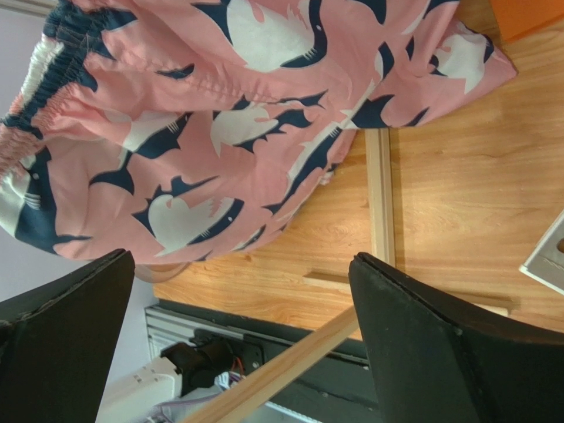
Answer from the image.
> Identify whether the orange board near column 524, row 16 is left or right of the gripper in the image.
right
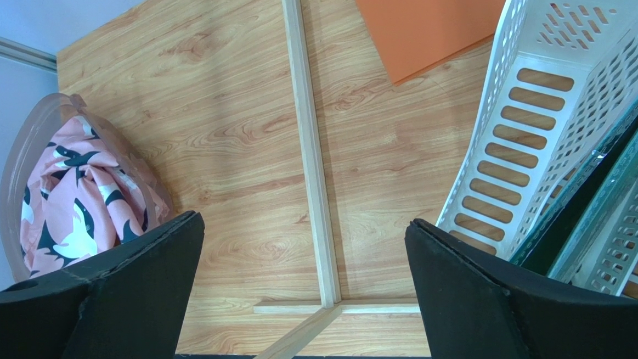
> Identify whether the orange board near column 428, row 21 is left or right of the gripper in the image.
right
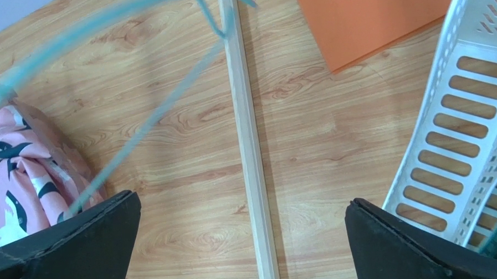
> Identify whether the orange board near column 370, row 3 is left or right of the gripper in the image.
right
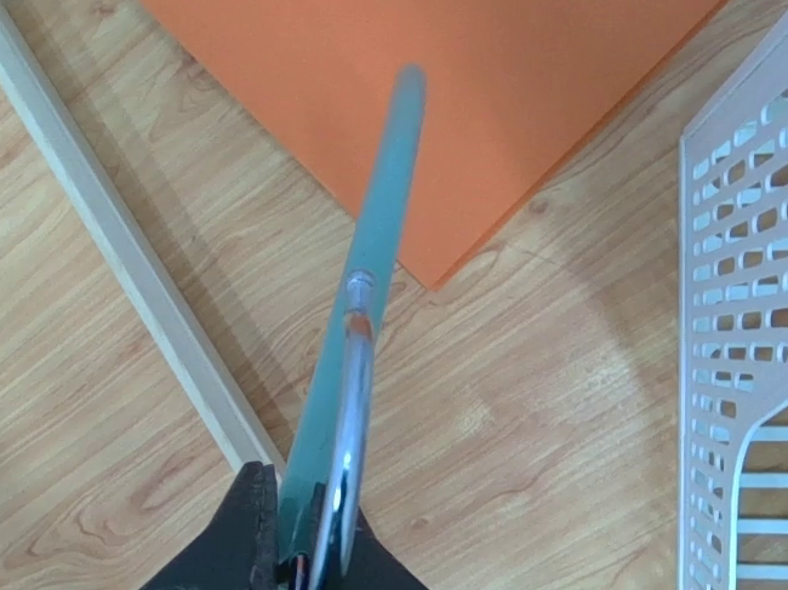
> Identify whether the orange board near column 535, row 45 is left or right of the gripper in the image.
right
